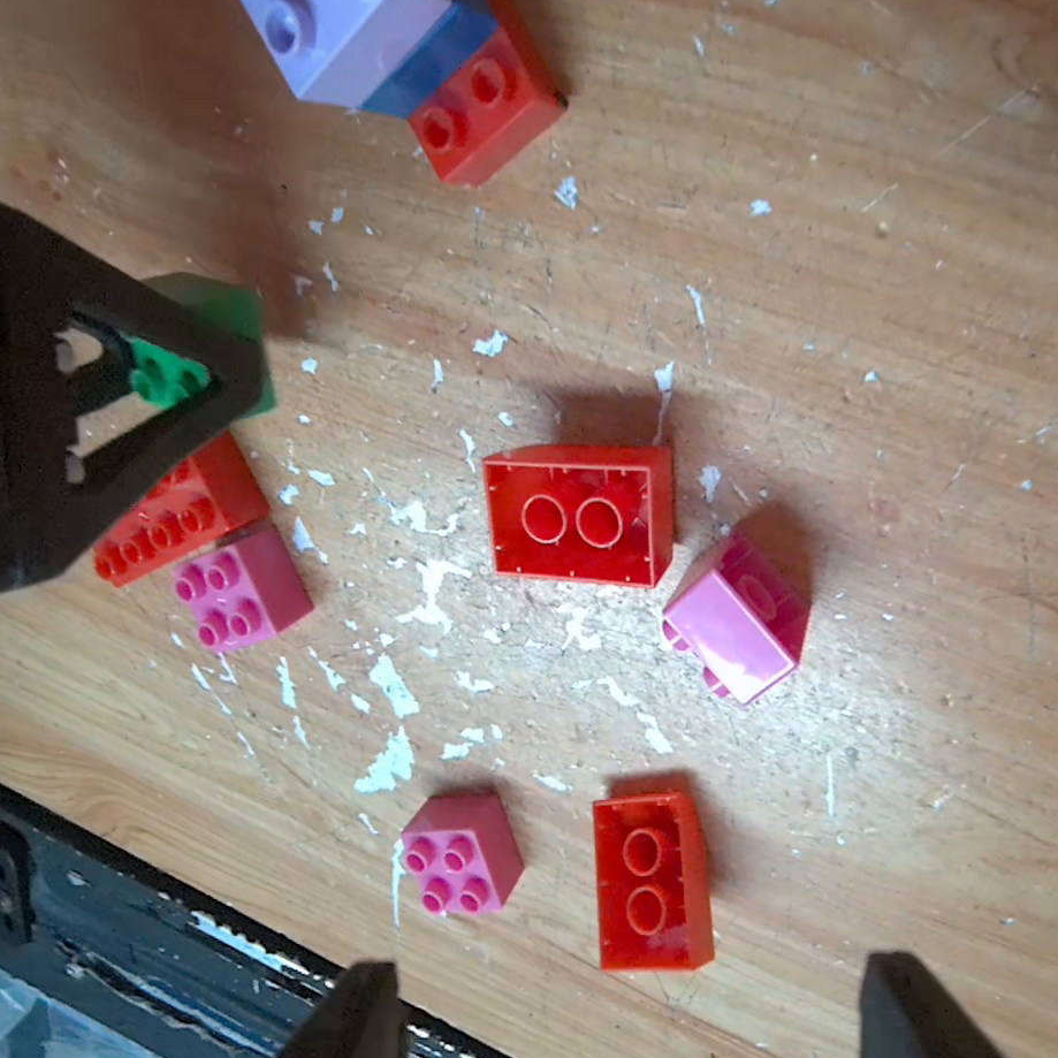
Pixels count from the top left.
* **range the lilac brick at (x=735, y=616) to the pink brick at (x=243, y=592):** 170 millimeters
* **true width of the pink brick at (x=243, y=592):** 38 millimeters
* **gripper opening for the lilac brick at (x=735, y=616):** 33 millimeters
* **the lilac brick at (x=735, y=616) observed depth:** 192 millimeters
